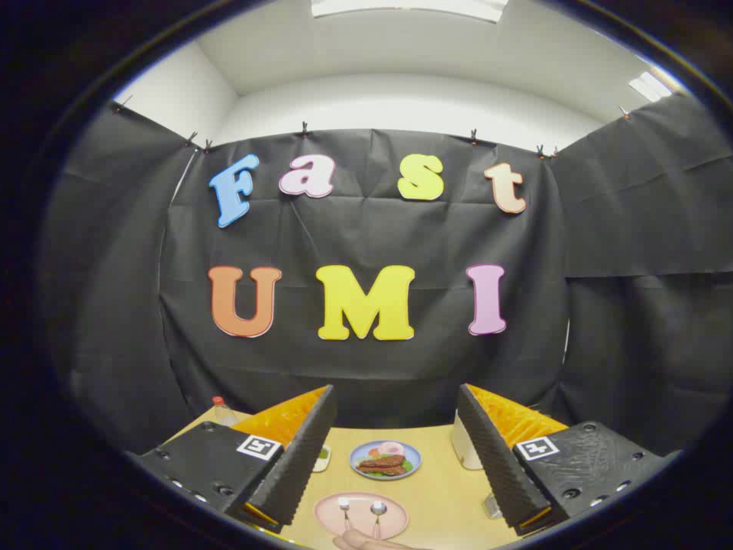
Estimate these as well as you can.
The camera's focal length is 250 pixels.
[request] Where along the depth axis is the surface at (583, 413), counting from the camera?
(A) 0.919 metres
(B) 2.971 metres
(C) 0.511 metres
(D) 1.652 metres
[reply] (C) 0.511 metres
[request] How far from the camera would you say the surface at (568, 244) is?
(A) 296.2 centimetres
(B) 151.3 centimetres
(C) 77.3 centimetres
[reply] (C) 77.3 centimetres
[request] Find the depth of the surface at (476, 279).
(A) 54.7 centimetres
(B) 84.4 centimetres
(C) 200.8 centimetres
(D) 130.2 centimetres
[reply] (B) 84.4 centimetres
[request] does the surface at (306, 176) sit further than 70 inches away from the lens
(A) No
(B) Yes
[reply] (A) No
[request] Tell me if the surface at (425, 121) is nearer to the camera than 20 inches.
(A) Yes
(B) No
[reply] (B) No
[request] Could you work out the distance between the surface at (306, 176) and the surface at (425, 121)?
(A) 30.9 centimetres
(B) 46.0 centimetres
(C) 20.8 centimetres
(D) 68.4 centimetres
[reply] (D) 68.4 centimetres
